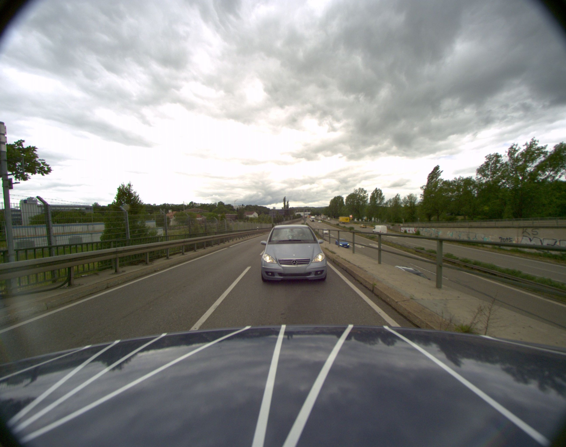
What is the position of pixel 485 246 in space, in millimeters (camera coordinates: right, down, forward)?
(35039, 3639, 34602)

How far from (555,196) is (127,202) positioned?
184 feet

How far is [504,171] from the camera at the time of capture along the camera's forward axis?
41.2 meters

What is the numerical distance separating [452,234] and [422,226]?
9491 millimetres

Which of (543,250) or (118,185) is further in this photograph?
(543,250)

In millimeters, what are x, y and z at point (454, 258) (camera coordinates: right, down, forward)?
(20209, 3922, 23513)

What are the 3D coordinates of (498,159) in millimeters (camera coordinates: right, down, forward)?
(47345, -14544, 43880)

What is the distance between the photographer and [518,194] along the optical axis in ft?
130

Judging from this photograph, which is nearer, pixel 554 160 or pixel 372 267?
pixel 372 267

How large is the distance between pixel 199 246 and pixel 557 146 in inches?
2514

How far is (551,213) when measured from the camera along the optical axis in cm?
3262

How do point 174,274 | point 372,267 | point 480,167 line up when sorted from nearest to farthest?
point 372,267 < point 174,274 < point 480,167

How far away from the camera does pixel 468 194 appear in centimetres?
5174

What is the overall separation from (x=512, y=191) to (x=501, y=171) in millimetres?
5586

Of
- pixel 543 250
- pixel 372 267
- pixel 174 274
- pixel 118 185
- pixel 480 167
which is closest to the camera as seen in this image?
pixel 372 267

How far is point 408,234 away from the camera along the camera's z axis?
180ft

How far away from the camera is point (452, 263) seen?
23.8 m

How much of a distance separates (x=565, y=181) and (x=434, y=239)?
1997 cm

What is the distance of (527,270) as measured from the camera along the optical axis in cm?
2115

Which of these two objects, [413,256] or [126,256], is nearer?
[126,256]

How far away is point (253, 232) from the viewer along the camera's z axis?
2926 cm

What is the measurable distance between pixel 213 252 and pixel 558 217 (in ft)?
172

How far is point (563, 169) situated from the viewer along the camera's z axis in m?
40.9
